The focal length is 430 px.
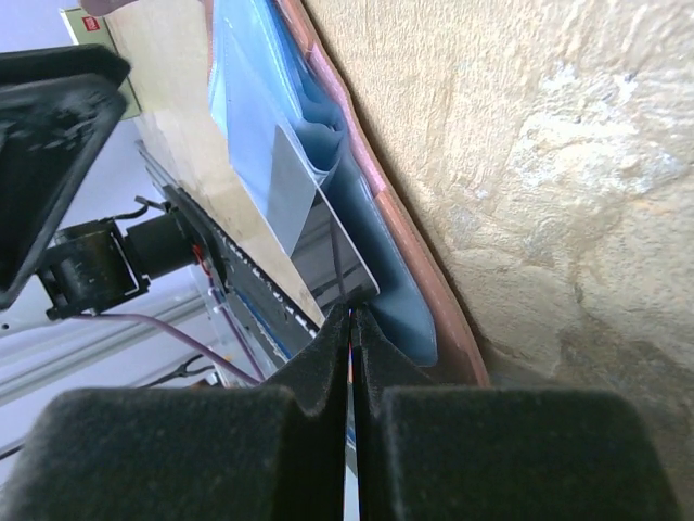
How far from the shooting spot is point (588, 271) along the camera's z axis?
0.241ft

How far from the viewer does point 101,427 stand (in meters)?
0.032

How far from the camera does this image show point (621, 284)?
0.069 m

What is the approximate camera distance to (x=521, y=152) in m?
0.075

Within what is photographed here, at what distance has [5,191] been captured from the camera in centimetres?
13.2

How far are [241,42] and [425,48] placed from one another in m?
0.073

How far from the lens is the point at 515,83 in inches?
2.75

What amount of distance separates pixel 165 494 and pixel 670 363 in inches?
2.92

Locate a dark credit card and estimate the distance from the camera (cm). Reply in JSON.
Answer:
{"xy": [325, 244], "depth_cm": 14.3}

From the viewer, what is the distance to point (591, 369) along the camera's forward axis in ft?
0.269

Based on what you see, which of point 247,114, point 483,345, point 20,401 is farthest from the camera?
point 20,401

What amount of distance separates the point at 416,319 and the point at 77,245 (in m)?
0.397

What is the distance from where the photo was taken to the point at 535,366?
9.6cm

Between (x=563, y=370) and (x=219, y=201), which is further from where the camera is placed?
(x=219, y=201)

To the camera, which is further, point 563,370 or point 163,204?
point 163,204

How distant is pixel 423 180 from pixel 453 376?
53 millimetres

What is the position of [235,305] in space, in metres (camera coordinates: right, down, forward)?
(-0.122, 0.040, 0.438)

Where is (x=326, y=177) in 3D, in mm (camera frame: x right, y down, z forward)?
(-8, -25, 119)
